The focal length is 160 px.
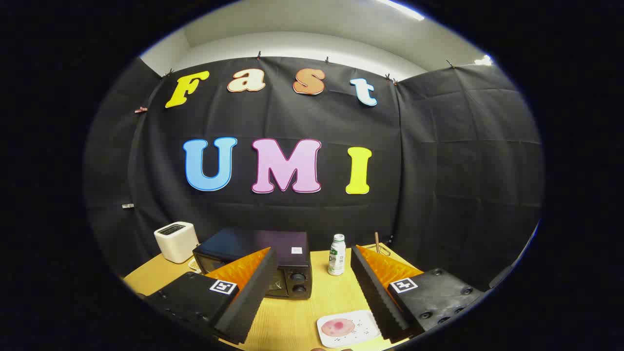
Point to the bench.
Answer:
(302,312)

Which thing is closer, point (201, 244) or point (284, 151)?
point (201, 244)

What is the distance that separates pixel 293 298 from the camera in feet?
1.107

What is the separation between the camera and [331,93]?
2.876 feet

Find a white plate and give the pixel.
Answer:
(360, 336)

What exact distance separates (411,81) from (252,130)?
4.120 ft

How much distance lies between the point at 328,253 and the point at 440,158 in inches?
34.47

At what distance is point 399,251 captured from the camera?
0.927 meters

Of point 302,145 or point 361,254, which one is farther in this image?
point 302,145

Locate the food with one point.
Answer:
(338, 327)

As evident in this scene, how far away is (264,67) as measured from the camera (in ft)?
2.525

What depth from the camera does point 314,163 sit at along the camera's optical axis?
837mm

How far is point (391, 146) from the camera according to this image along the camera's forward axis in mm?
966

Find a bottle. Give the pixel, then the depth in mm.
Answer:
(337,254), 499 mm

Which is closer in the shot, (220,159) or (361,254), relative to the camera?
(361,254)

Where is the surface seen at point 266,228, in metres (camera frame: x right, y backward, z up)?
(-0.254, -0.768, -0.279)

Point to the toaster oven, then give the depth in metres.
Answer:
[288,255], 0.364 metres

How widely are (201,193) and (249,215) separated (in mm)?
305

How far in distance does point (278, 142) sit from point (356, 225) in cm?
69.9

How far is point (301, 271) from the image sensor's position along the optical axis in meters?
0.326

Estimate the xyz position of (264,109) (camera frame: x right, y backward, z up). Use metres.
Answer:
(-0.287, -0.781, 0.467)

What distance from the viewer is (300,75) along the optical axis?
0.834 metres
